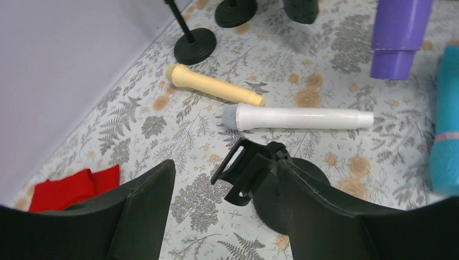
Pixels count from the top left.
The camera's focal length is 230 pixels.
fingertip distance (the purple microphone located at (x=402, y=14))	5.9 in
side offset from the fingertips to the white microphone located at (x=246, y=116)	right: 1.1 in
gripper lateral delta to the light blue microphone located at (x=444, y=163)	right: 9.9 in
remaining stroke from fingertips to the white microphone located at (x=246, y=116)	7.4 in
gap fingertips the cream-yellow microphone located at (x=184, y=78)	14.6 in
the light blue microphone located at (x=444, y=163) distance along gripper axis	2.5 in
